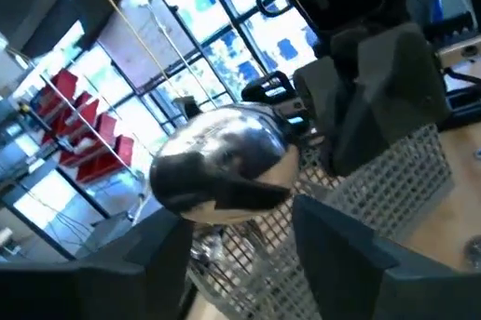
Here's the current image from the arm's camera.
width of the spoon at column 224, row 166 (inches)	1.8
